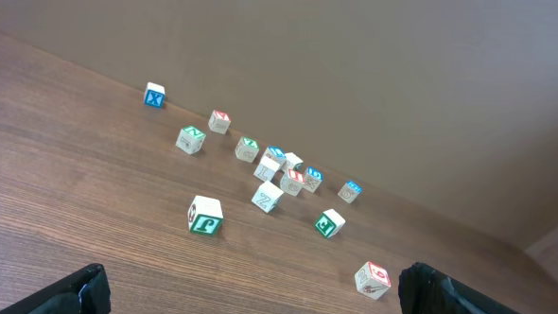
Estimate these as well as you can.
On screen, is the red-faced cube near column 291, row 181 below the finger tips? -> No.
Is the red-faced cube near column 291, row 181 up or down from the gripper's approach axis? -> In the tool frame, the vertical direction toward the red-faced cube near column 291, row 181 is down.
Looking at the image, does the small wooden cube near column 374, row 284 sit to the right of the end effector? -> Yes.
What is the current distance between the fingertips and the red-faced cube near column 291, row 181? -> Around 41.4 cm to the red-faced cube near column 291, row 181.
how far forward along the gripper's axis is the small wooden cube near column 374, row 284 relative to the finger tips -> 21.2 cm ahead.
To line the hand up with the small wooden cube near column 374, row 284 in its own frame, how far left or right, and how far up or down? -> Move the gripper 14.2 cm right and 22.4 cm down.
